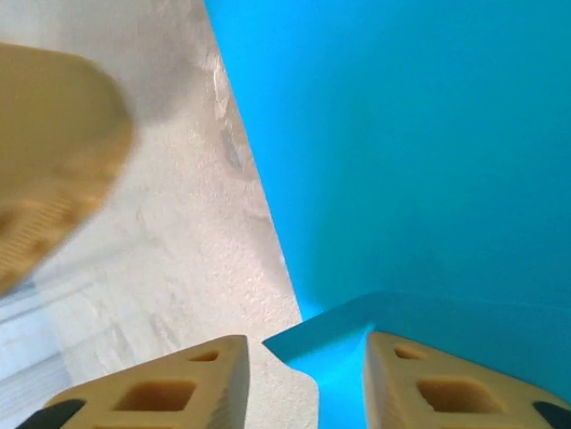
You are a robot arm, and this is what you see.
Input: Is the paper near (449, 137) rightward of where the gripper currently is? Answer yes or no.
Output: yes
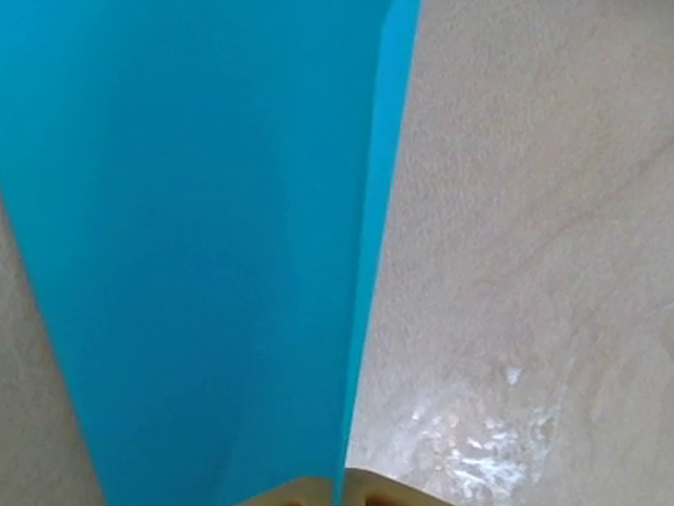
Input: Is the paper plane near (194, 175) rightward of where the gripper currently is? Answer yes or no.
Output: no
